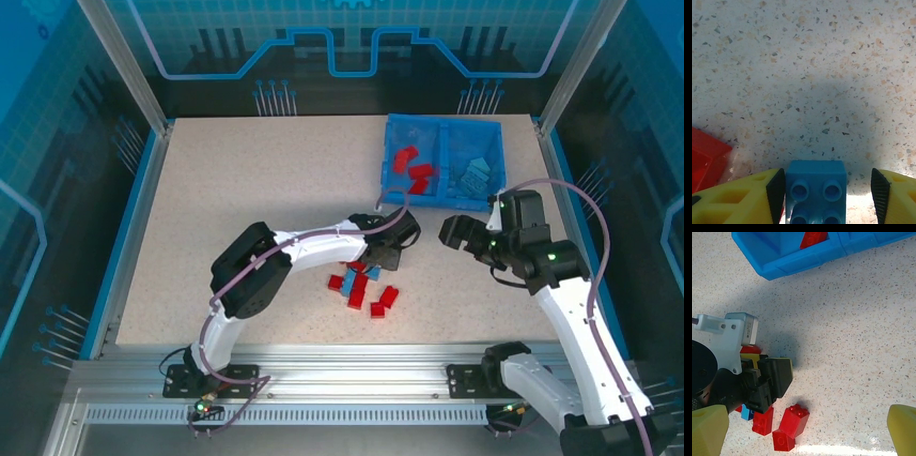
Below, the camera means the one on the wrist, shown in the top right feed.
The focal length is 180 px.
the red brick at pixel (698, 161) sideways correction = Left by 63 mm.
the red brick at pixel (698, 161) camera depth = 87 mm.
